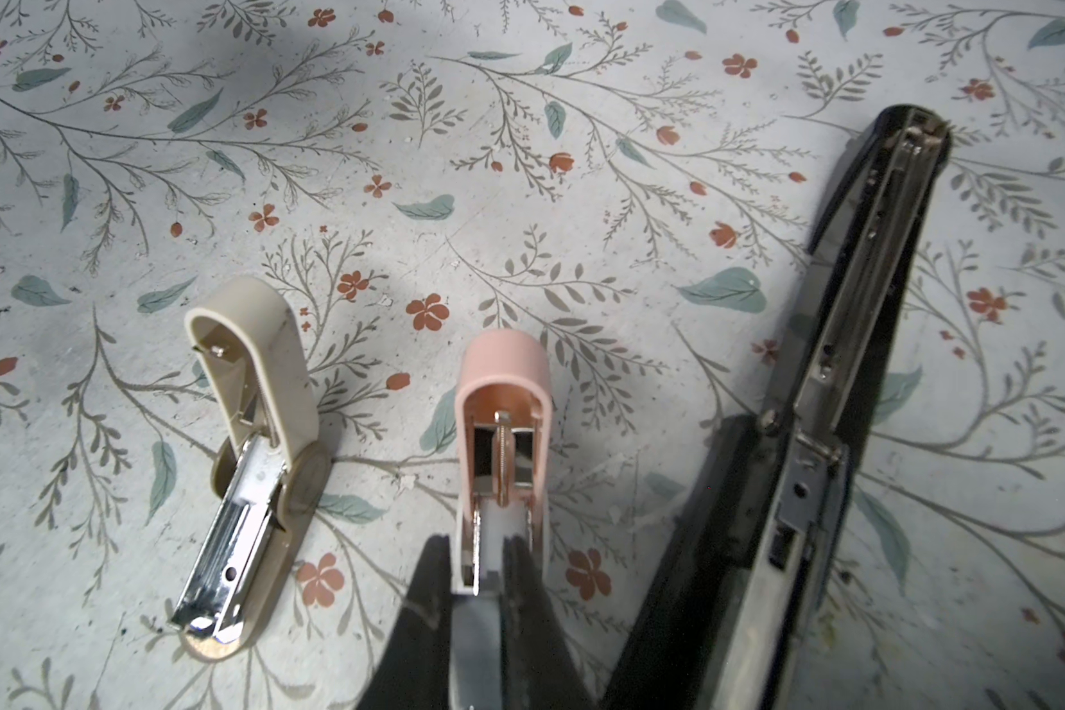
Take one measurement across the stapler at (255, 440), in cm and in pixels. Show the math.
Real span ≈ 10.7 cm
Edge pixels: (246, 645), (262, 282)
Span in the image = sqrt((262 - 246)^2 + (645 - 282)^2) = 363 px
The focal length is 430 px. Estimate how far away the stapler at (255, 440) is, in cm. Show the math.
Depth = focal length * real span / span in the image = 430 * 10.7 / 363 = 12.7 cm
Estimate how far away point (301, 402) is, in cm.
13.1
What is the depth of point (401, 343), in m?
0.175
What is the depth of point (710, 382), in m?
0.162
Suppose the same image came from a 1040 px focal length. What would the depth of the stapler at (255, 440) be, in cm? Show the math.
Depth = focal length * real span / span in the image = 1040 * 10.7 / 363 = 30.7 cm
